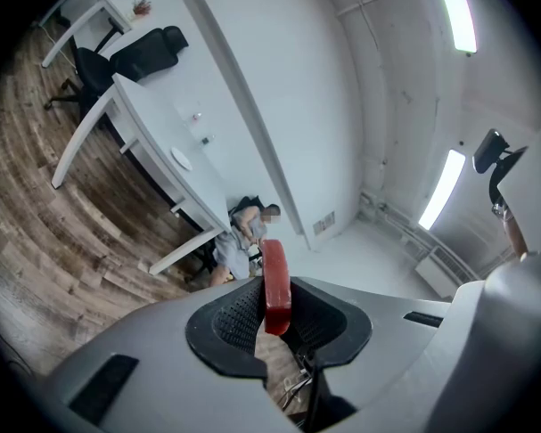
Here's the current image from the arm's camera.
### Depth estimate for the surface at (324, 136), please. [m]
1.575 meters

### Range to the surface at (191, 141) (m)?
0.994 meters

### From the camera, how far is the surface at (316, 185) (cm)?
201.7 centimeters

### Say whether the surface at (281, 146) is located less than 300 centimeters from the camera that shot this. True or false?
True

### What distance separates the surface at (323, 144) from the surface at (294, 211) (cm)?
117.4 centimeters

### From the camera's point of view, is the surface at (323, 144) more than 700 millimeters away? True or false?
True

